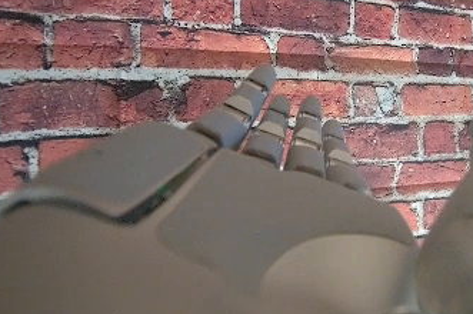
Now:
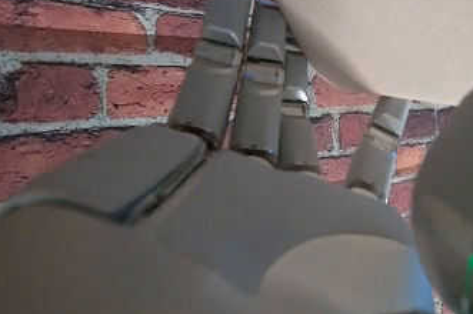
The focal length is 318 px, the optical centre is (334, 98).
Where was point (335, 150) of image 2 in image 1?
[419, 156]
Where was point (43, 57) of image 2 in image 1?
[203, 73]
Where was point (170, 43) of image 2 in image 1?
[287, 59]
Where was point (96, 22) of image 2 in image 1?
[236, 44]
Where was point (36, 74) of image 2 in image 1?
[198, 86]
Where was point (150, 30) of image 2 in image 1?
[273, 49]
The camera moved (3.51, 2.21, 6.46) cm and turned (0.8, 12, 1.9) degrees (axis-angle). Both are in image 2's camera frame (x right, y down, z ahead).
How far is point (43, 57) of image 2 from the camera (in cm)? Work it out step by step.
Match in image 1: (203, 73)
Lens distortion: small
Corrected for the turn = (203, 73) rotated by (-0.8, -12, -1.9) degrees = (116, 81)
Disparity in x = 116 − 43 = 73 px
Pixels from centre = 116 − 334 = -218 px
Depth = (focal length × move right − pixels from centre × move ahead) / disparity = (318 × 3.51 − (-218) × 6.46) / 73 = (1116.18 − (-1408.28)) / 73 = 2524.46 / 73 = 34.6 cm
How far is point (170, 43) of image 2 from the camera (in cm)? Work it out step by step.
Match in image 1: (287, 59)
Lens distortion: small
Corrected for the turn = (287, 59) rotated by (-0.8, -12, -1.9) degrees = (215, 64)
Disparity in x = 215 − 170 = 45 px
Pixels from centre = 215 − 334 = -119 px
Depth = (focal length × move right − pixels from centre × move ahead) / disparity = (318 × 3.51 − (-119) × 6.46) / 45 = (1116.18 − (-768.74)) / 45 = 1884.92 / 45 = 41.9 cm
